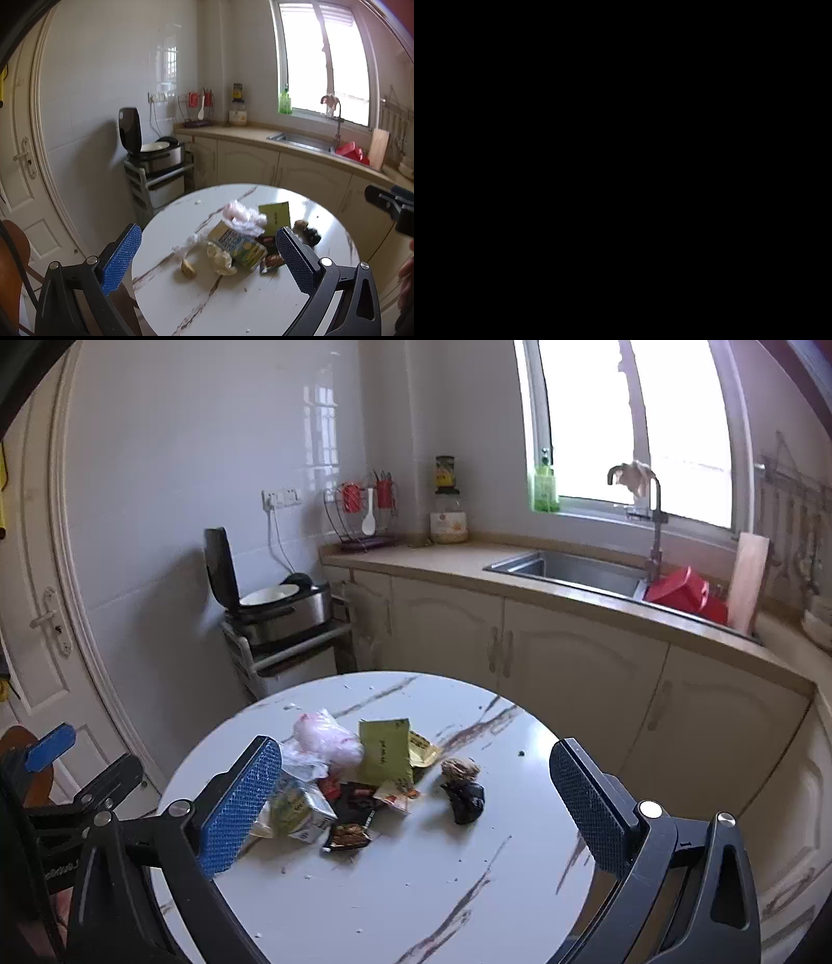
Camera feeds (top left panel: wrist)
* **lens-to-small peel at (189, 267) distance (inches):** 11.8
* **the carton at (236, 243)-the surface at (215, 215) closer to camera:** carton at (236, 243)
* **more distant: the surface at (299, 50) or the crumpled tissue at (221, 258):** surface at (299, 50)
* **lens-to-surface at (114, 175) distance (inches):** 47.3
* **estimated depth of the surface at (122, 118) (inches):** 39.5
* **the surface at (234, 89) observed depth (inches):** 57.1
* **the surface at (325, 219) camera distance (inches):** 16.8
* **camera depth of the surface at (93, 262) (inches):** 2.7
